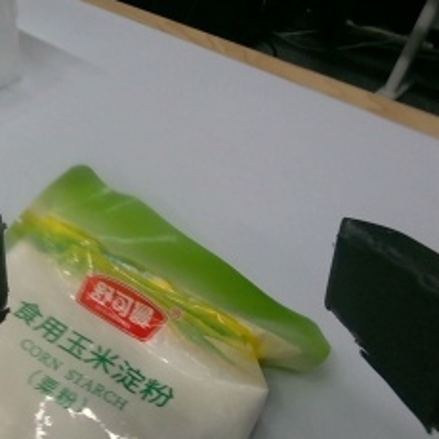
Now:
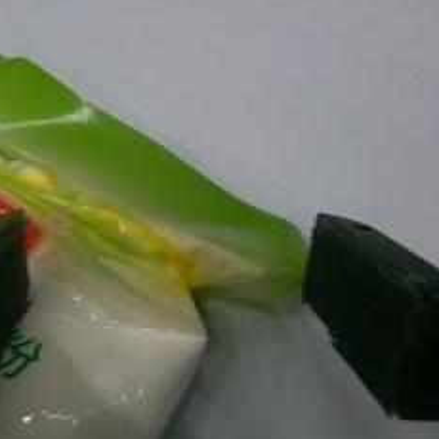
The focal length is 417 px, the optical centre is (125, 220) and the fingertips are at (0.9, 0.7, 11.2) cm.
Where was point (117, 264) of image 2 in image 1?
[215, 341]
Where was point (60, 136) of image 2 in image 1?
[164, 252]
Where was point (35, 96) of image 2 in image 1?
[141, 221]
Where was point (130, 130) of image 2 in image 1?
[205, 250]
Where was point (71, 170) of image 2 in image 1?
[179, 278]
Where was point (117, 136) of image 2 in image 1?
[199, 254]
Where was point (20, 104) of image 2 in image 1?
[132, 226]
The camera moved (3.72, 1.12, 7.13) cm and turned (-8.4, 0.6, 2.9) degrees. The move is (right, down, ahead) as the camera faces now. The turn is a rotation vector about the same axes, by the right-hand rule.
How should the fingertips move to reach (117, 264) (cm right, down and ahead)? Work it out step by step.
Same point in image 1: (215, 341)
Lens distortion: small
With the camera's turn undone = (215, 341) rotated by (8.4, -0.6, -2.9) degrees = (212, 272)
Disparity in x = 212 - 117 = 95 px
Pixels from centre = 212 - 125 = 87 px
Depth = (focal length · move right - pixels from centre · move ahead) / disparity = (417 · 3.72 - 87 · 7.13) / 95 = (1551.24 - 620.31) / 95 = 930.93 / 95 = 9.8 cm
Right of the camera = (x - centre x) · depth / focal length = (117 - 125) · 9.8 / 417 = -0.2 cm
Down from the camera = (y - centre y) · depth / focal length = (264 - 220) · 9.8 / 417 = 1.0 cm
Offset = (right, down, depth) - fingertips = (-0.2, 1.0, 9.8) - (0.9, 0.7, 11.2) = (-1.1, 0.3, -1.4) cm
If I closed now, would that point be between the fingertips? yes
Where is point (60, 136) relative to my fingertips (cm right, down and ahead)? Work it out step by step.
Same point in image 1: (164, 252)
Lens distortion: small
With the camera's turn undone = (164, 252) rotated by (8.4, -0.6, -2.9) degrees = (160, 189)
Disparity in x = 160 - 60 = 100 px
Pixels from centre = 160 - 125 = 35 px
Depth = (focal length · move right - pixels from centre · move ahead) / disparity = (417 · 3.72 - 35 · 7.13) / 100 = (1551.24 - 249.55) / 100 = 1301.69 / 100 = 13.0 cm
Right of the camera = (x - centre x) · depth / focal length = (60 - 125) · 13.0 / 417 = -2.0 cm
Down from the camera = (y - centre y) · depth / focal length = (136 - 220) · 13.0 / 417 = -2.6 cm
Offset = (right, down, depth) - fingertips = (-2.0, -2.6, 13.0) - (0.9, 0.7, 11.2) = (-2.9, -3.3, 1.8) cm
If I closed now, would that point be between the fingertips? no
